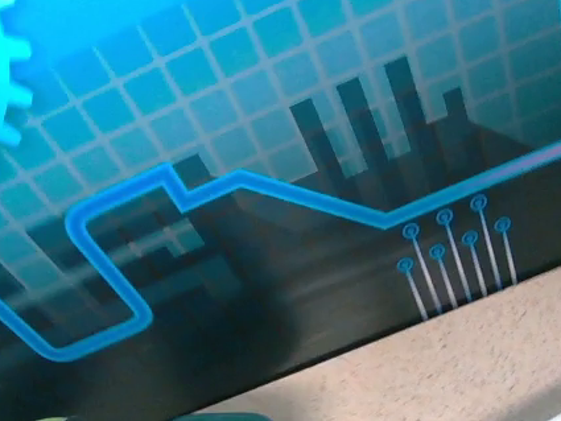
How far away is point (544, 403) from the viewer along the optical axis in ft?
1.410

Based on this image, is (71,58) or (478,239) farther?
(478,239)

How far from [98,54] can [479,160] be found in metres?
0.336

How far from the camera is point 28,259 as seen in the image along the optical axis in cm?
49.6

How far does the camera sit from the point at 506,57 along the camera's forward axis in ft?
1.400

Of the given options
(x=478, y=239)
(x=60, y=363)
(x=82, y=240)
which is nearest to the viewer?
(x=82, y=240)

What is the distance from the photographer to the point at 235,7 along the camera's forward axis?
1.303ft

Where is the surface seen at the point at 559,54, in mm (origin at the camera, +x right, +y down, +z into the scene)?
(237, -133, 428)

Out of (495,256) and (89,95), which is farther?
(495,256)

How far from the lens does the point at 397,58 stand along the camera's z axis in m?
0.424

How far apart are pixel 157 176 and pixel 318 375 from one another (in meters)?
0.282

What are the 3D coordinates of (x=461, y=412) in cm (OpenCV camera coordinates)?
(17.0, 19.0, 45.9)

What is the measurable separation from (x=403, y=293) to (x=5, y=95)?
1.339 feet

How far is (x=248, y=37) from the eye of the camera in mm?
409

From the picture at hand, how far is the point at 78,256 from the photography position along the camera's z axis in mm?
498

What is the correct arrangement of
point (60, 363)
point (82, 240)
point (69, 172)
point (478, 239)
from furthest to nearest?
point (60, 363) → point (478, 239) → point (82, 240) → point (69, 172)

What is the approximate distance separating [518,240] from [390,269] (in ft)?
0.465

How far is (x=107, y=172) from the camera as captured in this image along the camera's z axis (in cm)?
45.8

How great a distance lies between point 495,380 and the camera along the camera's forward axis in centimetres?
46.8

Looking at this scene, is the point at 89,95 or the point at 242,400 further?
the point at 242,400

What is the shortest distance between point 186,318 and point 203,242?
0.324 feet

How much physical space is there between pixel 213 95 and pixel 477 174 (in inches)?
9.99

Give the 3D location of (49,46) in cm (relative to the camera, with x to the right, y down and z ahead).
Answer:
(-16.7, -11.8, 40.4)
